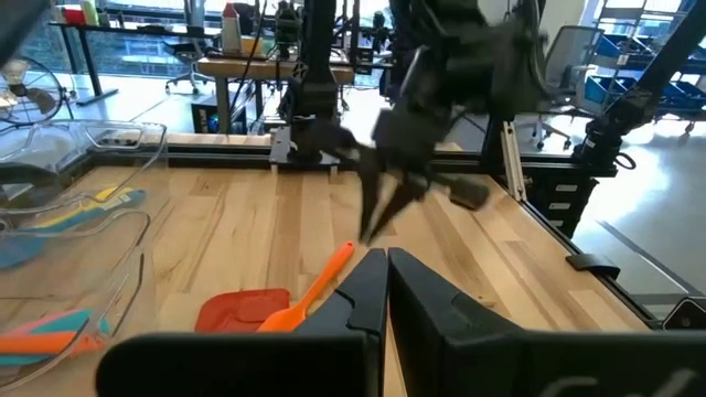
Of the point at 478,169 and the point at 602,320, the more distant from the viewpoint is the point at 478,169.
The range from the camera to the point at 686,291 is 1.752 metres.
The distance from the camera to the point at 264,306 is 0.348 metres.
The point at 599,164 sits 0.734 metres from the camera.
The point at 166,263 has a depth from the camera of 0.406 metres.
As the crow flies, the point at 166,263 to the point at 599,164 is 0.807 metres.
